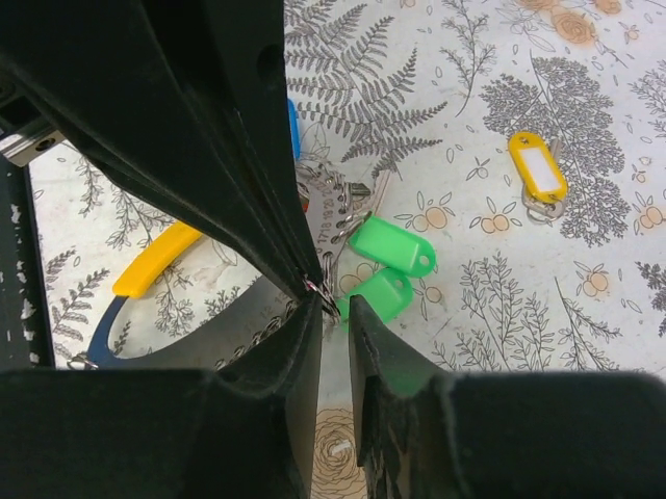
Question: Give the straight-line distance between the yellow-tagged key at column 544, row 181 and the tool tip.
[A] 0.154 m
[B] 0.110 m
Answer: [A]

Question: Give the straight-line distance between the green-tagged key at column 380, row 241 and the tool tip.
[A] 0.064 m
[B] 0.045 m
Answer: [A]

